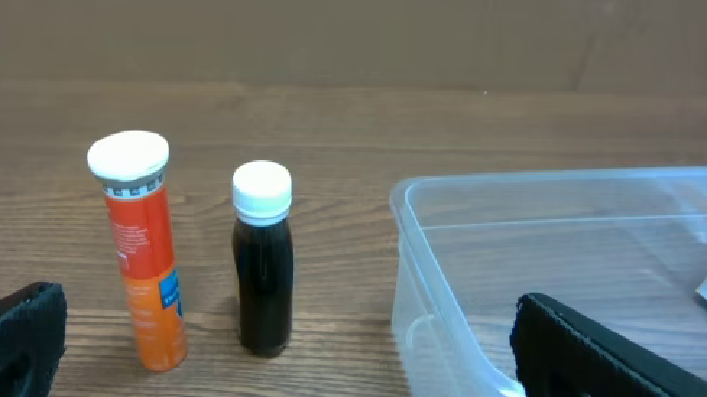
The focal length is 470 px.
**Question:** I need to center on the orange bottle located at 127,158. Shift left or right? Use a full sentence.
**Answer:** Relative to the gripper, the orange bottle located at 127,158 is on the left.

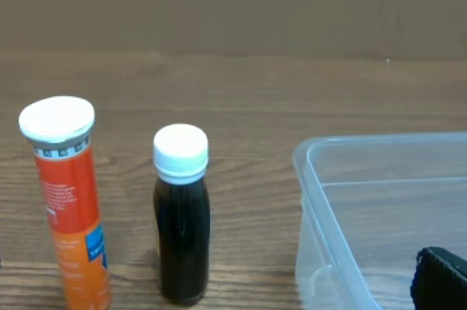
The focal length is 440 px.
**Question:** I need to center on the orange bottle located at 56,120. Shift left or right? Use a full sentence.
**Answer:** Relative to the gripper, the orange bottle located at 56,120 is on the left.

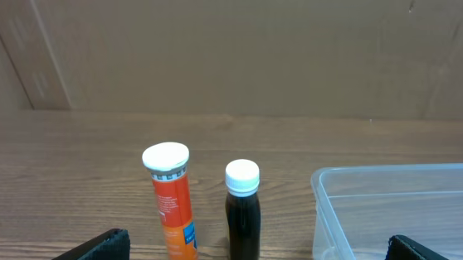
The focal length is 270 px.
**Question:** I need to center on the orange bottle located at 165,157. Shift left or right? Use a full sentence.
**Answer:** Relative to the gripper, the orange bottle located at 165,157 is on the left.

